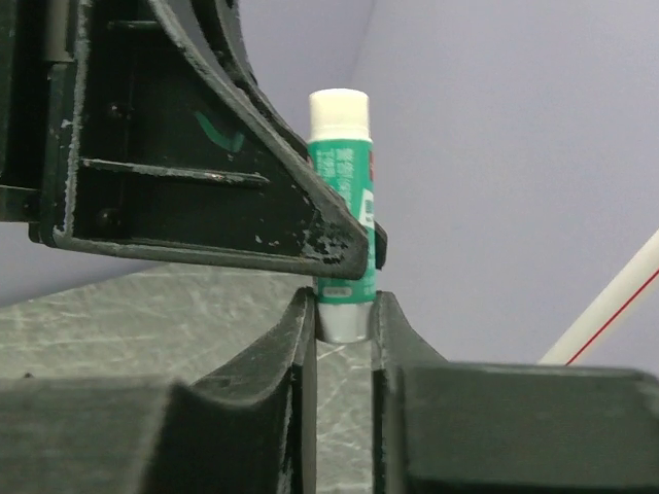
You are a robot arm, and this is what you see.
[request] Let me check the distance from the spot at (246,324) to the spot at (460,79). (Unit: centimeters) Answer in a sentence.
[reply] It's about 50.0 centimetres.
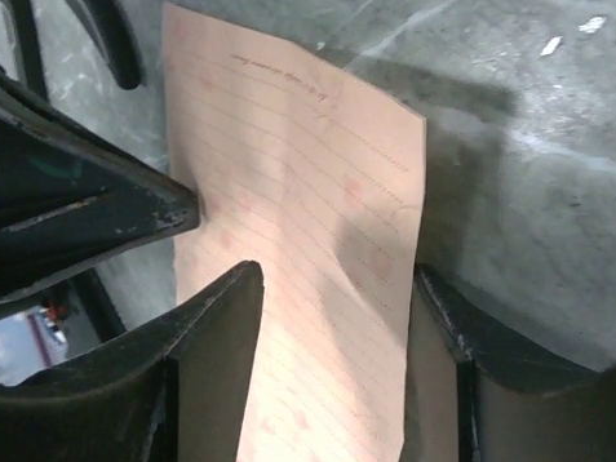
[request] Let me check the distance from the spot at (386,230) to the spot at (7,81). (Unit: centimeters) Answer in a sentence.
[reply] It's about 12.9 centimetres.
